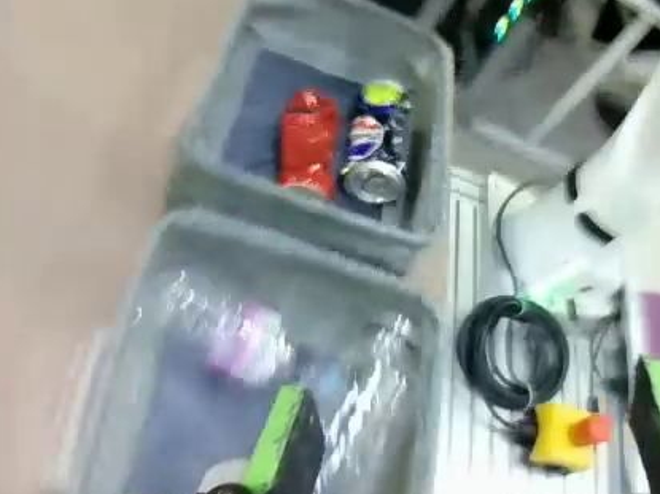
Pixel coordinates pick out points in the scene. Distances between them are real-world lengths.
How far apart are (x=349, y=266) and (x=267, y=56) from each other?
0.30m

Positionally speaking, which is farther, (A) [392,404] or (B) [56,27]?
(B) [56,27]

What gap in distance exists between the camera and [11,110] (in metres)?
0.47

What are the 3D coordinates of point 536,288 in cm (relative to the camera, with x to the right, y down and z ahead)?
(27.8, 5.7, 74.2)

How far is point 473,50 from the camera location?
1.88m

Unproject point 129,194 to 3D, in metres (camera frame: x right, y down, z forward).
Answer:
(-0.174, -0.045, 0.478)

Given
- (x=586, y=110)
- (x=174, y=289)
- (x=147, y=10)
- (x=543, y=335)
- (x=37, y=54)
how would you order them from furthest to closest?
(x=586, y=110), (x=543, y=335), (x=147, y=10), (x=37, y=54), (x=174, y=289)

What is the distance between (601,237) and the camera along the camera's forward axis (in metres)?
0.66

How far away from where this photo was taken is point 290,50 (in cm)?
61.7

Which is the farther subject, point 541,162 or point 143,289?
point 541,162

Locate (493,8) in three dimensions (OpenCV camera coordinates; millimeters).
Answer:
(562, -832, 1833)

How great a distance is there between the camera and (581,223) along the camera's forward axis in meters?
0.66

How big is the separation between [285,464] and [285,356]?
29.9cm

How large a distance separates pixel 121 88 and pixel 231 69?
0.11 m

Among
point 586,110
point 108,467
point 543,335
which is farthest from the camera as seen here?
point 586,110

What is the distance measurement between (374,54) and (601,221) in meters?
0.34

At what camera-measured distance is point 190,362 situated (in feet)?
1.39

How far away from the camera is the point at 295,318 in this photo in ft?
1.45

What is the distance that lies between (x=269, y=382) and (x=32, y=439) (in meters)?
0.19

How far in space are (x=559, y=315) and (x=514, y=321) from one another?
0.07m

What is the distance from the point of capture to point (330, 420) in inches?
17.37

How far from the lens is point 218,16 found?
62.1cm

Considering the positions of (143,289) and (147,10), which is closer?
(143,289)
